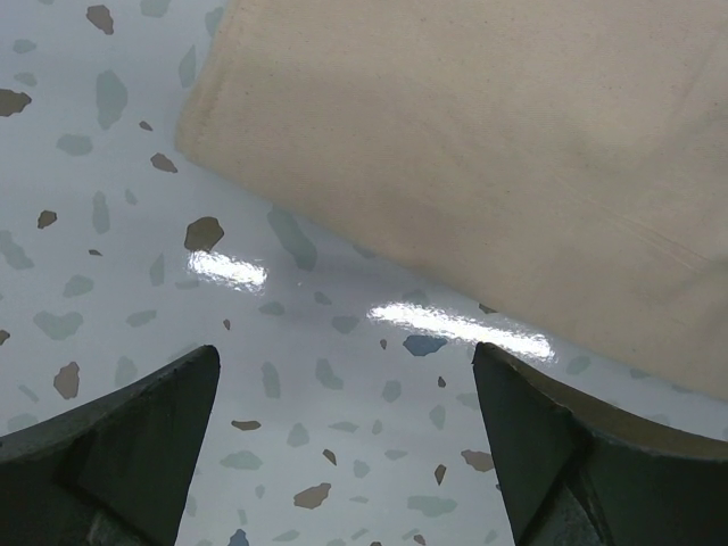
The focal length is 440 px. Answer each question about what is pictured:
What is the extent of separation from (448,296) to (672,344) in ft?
0.356

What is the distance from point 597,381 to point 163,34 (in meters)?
0.242

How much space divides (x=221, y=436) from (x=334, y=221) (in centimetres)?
12.3

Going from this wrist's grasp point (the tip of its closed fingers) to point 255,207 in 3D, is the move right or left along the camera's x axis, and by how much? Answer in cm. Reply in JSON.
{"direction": "left", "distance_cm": 4.1}

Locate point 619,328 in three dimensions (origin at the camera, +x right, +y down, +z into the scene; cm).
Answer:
(11.5, 2.4, 20.3)

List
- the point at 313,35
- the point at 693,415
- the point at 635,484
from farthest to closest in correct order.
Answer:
the point at 693,415, the point at 313,35, the point at 635,484

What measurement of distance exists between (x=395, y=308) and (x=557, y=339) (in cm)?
7.8

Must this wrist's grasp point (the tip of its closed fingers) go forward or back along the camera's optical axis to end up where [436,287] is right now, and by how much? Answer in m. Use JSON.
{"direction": "forward", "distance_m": 0.050}

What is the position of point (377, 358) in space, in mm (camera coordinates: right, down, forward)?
(3, 39, 209)

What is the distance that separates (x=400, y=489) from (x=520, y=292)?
0.395ft

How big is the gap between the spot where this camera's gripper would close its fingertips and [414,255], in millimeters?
63

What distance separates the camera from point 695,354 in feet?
0.678

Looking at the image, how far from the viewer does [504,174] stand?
184mm

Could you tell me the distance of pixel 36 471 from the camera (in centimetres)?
6.5

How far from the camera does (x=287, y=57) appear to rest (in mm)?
172

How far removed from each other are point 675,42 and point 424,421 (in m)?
0.192

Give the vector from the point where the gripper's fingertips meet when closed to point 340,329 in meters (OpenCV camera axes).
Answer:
(-0.006, 0.000, 0.057)

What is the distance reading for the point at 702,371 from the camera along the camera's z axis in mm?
209

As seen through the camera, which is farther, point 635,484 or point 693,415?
point 693,415

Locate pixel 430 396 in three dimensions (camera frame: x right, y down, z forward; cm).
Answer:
(2.9, 5.8, 21.5)

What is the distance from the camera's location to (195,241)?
0.193 meters

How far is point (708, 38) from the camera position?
0.555ft

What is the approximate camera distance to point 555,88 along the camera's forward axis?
0.572 feet

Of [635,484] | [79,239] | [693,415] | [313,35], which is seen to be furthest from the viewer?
[693,415]

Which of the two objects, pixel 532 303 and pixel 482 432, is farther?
pixel 482 432

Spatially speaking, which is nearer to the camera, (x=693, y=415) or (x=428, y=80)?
(x=428, y=80)

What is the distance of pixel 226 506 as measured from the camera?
23.3 centimetres
